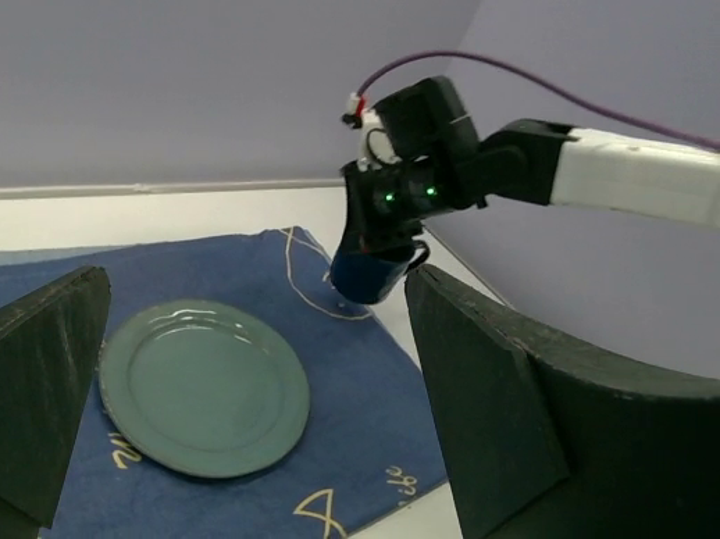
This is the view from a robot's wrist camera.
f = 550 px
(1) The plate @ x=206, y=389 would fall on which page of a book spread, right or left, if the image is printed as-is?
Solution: left
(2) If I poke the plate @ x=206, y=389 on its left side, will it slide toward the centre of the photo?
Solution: yes
